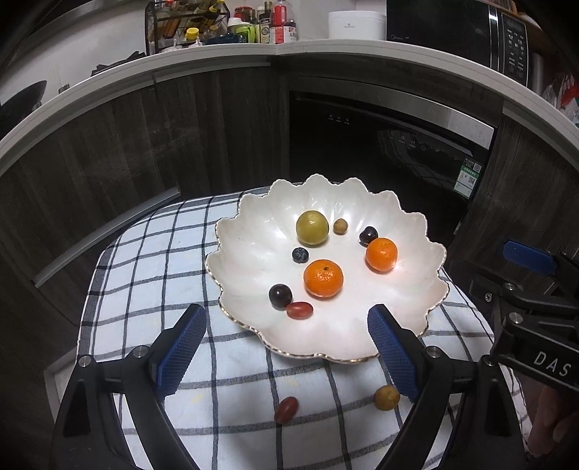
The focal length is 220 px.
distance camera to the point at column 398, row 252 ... 295 millimetres
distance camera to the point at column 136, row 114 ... 385 millimetres
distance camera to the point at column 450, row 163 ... 363 millimetres
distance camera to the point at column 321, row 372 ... 205 millimetres
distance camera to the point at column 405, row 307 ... 229 millimetres
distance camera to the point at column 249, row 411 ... 175 millimetres
